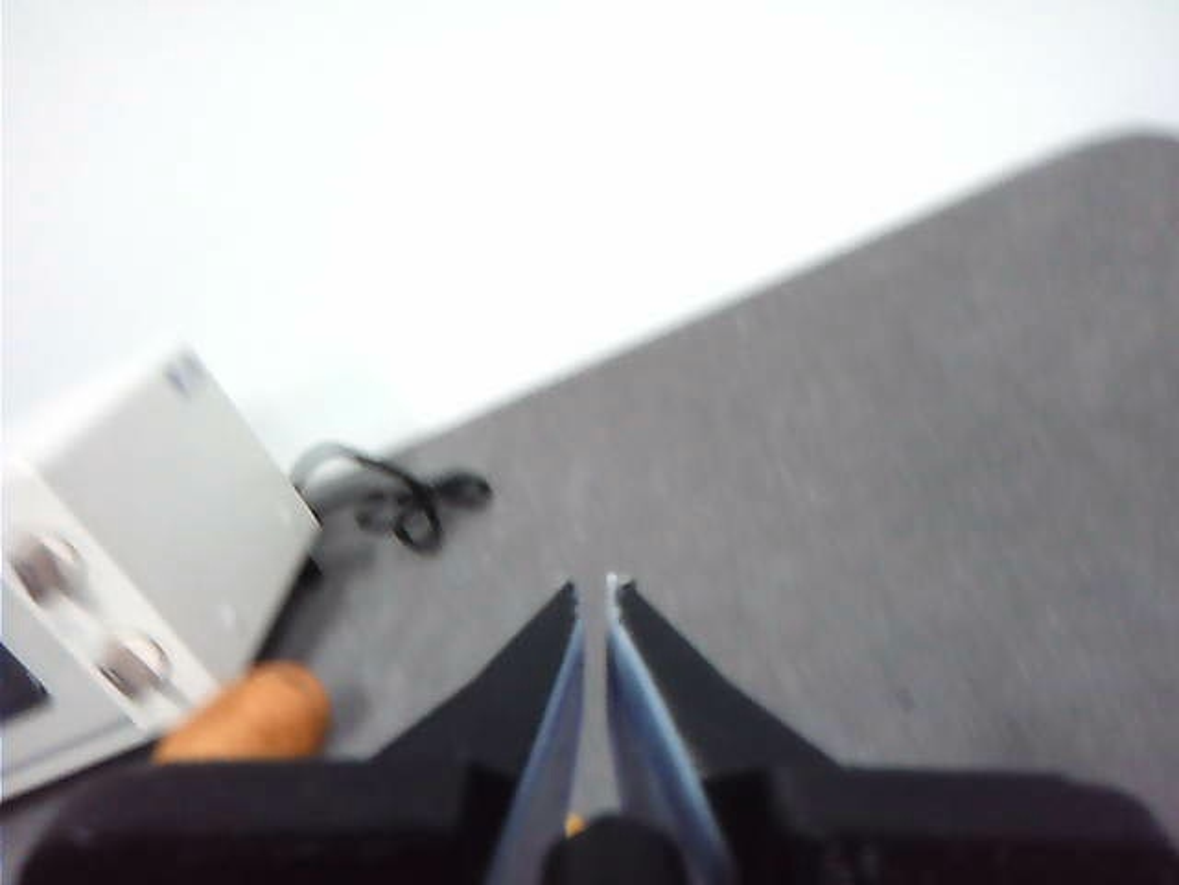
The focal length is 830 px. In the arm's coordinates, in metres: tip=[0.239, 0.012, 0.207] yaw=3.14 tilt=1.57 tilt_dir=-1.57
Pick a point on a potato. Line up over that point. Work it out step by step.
Potato: at (249, 716)
Where the gripper would land: below the image
Error right in the image ≈ -0.256 m
Error up in the image ≈ 0.240 m
Image right, in the arm's axes = (cos(yaw), sin(yaw)) = (cos(3.14), sin(3.14)) = (-1.000, 0.002)
Image up, in the arm's axes = (-sin(yaw), cos(yaw)) = (-0.002, -1.000)
Move = error right · image right + error up · image up = -0.256 · (-1.000, 0.002) + 0.240 · (-0.002, -1.000) = (0.256, -0.241) m
Goal = tip + move = (0.239, 0.012) + (0.256, -0.241) = (0.495, -0.229) m
Length of the move = √(0.256² + (-0.241)²) = 0.352 m
Lined up already (within 0.02 m)? 0.352 ≥ 0.02, so no
